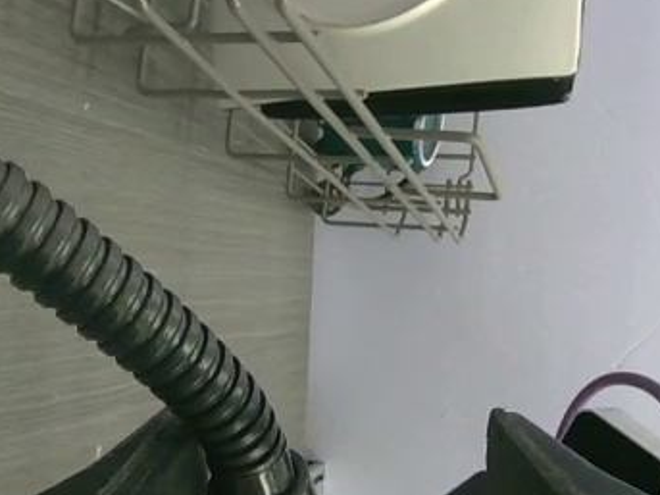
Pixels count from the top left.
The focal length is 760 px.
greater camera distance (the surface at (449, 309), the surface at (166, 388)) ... surface at (449, 309)
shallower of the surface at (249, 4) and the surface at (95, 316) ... surface at (95, 316)
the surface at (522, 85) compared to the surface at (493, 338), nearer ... surface at (522, 85)
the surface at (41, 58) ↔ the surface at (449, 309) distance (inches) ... 18.9
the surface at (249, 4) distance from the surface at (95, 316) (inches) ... 14.1
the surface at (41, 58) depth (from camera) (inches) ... 15.3
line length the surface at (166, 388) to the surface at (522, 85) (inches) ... 12.2
